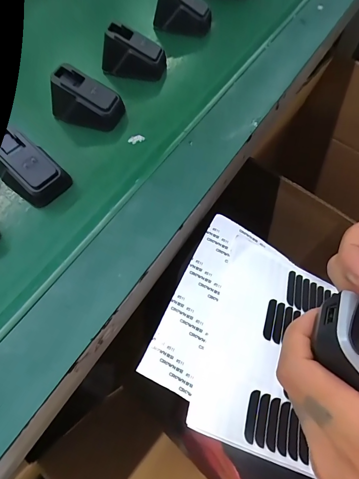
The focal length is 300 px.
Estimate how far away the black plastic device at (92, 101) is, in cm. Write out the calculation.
Edges: (50, 75), (122, 117)
Physical size ≈ 8.4 cm
Apparent size = √((122 − 50)² + (117 − 75)²) = 83 px
Depth = focal length × physical size ÷ apparent size = 300 × 8.4 ÷ 83 = 30.4 cm
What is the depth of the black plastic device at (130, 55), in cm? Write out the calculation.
Edges: (102, 58), (166, 58)
Physical size ≈ 7.3 cm
Apparent size = 166 − 102 = 64 px
Depth = focal length × physical size ÷ apparent size = 300 × 7.3 ÷ 64 = 34.2 cm
